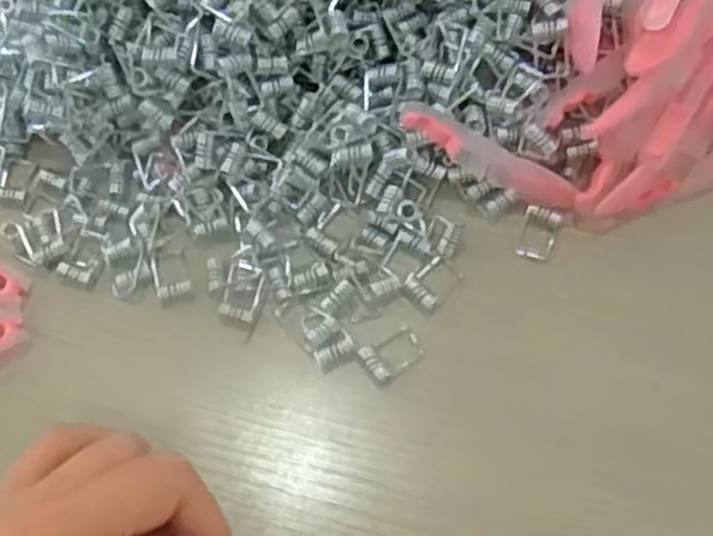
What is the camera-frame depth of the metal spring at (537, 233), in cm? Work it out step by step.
Edges: (547, 208), (532, 261)
Real size across the view ≈ 2.2 cm
Size in pixels = sqrt((547 - 532)^2 + (261 - 208)^2) = 55 px
Focal length ≈ 860 px
Distance from the camera = focal length * real size / size in pixels = 860 * 2.2 / 55 = 34.4 cm
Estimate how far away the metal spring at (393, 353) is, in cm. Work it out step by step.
Edges: (365, 373), (416, 334)
Real size across the view ≈ 2.3 cm
Size in pixels = sqrt((416 - 365)^2 + (373 - 334)^2) = 64 px
Distance from the camera = focal length * real size / size in pixels = 860 * 2.3 / 64 = 30.9 cm
